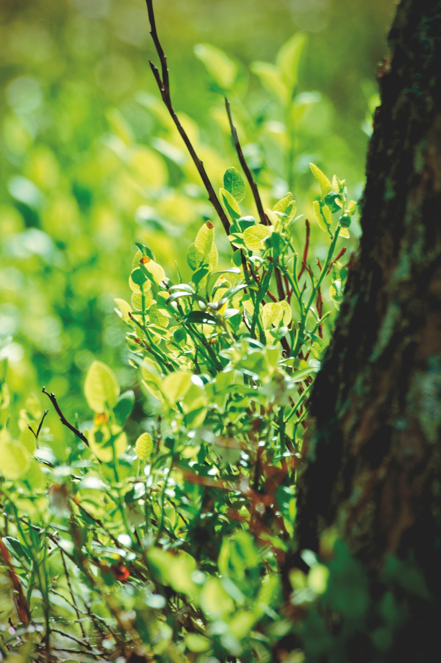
Teleop here, how wide is the green leaf at <291, 58> so I can set the jaws? Tell me briefly.
Answer: Width-wise, the green leaf at <291, 58> comes in at 0.016 meters.
Please tell me the depth of the dry stick at <253, 188> as seen from the camera. Use a full sentence.
Answer: In this image, the depth of the dry stick at <253, 188> is roughly 0.430 meters.
How far does the green leaf at <291, 58> extend at its longest? Use a full sentence.
Answer: Measured along its longest side, the green leaf at <291, 58> is about 0.036 meters.
I'd like the distance from the camera to the green leaf at <291, 58>. Use a full sentence.
Answer: The green leaf at <291, 58> is at a depth of 0.556 meters.
Between the dry stick at <253, 188> and the green leaf at <291, 58>, how far is it? Use a full sentence.
Answer: The segment joining the green leaf at <291, 58> and the dry stick at <253, 188> has a length of 0.174 meters.
